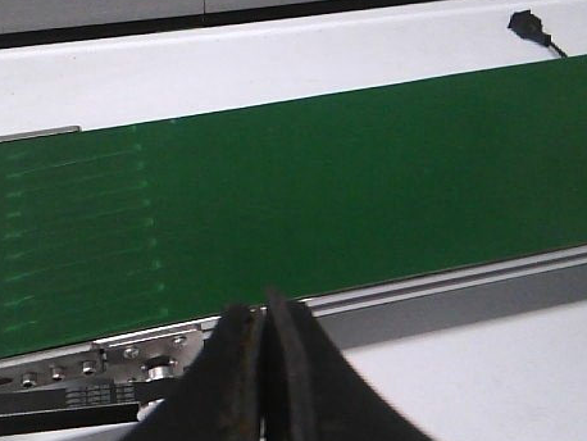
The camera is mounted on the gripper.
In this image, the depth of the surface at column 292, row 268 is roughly 34.0 centimeters.
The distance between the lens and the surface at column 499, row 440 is 36.0 centimeters.
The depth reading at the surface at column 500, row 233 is 36.0 centimeters.
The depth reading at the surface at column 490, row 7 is 60.7 centimeters.
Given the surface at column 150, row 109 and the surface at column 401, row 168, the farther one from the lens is the surface at column 150, row 109.
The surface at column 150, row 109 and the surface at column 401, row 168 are 22.4 centimeters apart.
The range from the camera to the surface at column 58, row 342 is 30.7 centimeters.
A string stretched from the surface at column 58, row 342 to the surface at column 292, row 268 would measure 12.4 centimeters.
